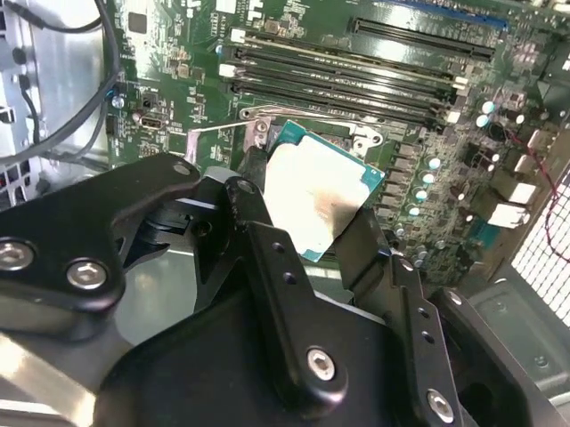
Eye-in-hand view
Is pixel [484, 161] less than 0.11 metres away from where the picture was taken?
no
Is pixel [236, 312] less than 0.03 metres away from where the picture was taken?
no
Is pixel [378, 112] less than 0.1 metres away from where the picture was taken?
no
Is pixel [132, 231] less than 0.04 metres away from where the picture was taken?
no
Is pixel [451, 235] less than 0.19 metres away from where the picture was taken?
no
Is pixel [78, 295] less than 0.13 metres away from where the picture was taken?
yes
